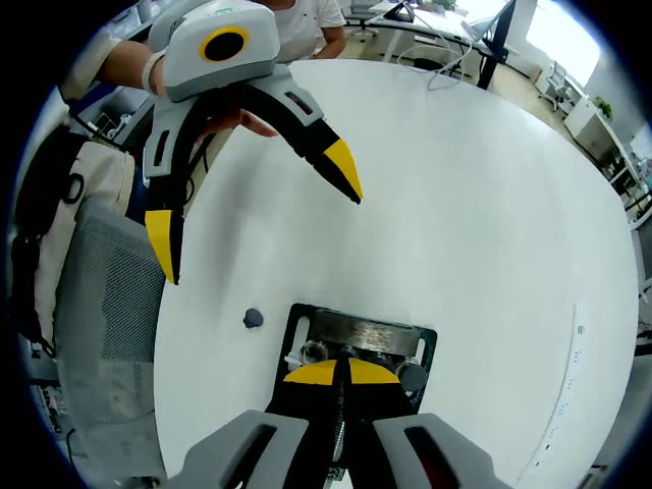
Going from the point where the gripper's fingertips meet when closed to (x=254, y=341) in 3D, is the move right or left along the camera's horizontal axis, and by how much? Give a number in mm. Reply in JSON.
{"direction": "left", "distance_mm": 84}

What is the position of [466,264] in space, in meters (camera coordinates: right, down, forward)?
(0.136, 0.007, 0.195)

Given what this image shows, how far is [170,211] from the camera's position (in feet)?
0.337

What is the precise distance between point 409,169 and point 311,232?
0.454 ft

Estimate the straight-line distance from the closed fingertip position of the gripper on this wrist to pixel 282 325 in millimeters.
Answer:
88

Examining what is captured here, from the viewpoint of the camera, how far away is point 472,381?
0.161 meters

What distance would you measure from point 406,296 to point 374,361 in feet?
0.259

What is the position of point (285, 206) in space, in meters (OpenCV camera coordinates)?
(-0.055, -0.057, 0.229)

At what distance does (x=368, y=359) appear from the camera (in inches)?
5.49

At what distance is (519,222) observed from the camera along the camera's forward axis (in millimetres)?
202

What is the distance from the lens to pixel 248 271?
0.696ft

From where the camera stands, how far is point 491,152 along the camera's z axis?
0.770ft

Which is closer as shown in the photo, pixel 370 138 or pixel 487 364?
pixel 487 364

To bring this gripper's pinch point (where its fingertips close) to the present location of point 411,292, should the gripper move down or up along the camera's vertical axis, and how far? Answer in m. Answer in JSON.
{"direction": "up", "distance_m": 0.028}

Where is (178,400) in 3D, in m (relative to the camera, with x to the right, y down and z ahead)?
(-0.200, 0.183, 0.173)

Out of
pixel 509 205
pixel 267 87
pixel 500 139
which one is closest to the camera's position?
pixel 267 87

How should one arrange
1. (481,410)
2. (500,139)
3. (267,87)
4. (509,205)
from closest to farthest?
(267,87) < (481,410) < (509,205) < (500,139)

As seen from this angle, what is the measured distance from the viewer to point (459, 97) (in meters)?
0.278

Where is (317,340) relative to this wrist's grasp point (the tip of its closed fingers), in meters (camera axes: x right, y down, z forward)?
(-0.017, -0.002, 0.021)

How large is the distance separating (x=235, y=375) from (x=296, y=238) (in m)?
0.159

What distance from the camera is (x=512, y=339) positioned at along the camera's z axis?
0.545 feet

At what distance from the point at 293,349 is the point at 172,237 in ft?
0.463

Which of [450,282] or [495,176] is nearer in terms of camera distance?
[450,282]

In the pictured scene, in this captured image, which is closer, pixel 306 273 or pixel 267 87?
pixel 267 87

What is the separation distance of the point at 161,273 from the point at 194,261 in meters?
0.076

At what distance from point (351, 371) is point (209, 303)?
18.6 centimetres

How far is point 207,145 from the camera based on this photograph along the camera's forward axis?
1169 mm
